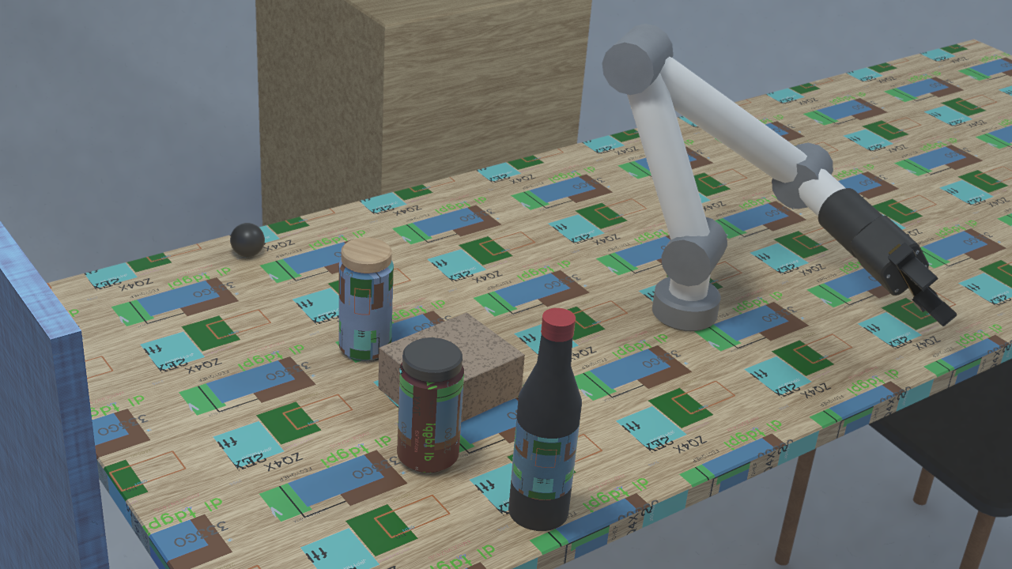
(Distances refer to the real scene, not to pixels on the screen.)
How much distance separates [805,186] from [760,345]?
0.673 feet

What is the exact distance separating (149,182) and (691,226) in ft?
8.196

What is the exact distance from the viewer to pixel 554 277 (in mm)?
1734

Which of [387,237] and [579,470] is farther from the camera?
[387,237]

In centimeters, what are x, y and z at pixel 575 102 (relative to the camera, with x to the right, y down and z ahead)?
(14.9, -39.1, 295.2)

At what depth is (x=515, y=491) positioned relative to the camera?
1.328 meters

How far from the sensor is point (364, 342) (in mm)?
1535

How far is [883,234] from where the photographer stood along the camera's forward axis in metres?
1.569

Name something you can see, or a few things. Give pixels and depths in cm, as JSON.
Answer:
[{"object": "bottle", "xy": [546, 430], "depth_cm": 127.1}, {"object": "ball", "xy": [247, 239], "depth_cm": 169.8}]

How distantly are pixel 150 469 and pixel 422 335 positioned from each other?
0.323 metres

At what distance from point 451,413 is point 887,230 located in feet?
1.850

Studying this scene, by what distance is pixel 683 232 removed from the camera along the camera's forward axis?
1.601m

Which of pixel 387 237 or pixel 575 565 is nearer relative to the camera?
pixel 387 237

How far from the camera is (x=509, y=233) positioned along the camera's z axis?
182.0cm

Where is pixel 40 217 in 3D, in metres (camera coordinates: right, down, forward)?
(-1.212, -0.174, 3.581)

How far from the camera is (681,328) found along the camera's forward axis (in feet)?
5.399

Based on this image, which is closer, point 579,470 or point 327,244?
point 579,470

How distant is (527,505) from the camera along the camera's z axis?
4.343 feet
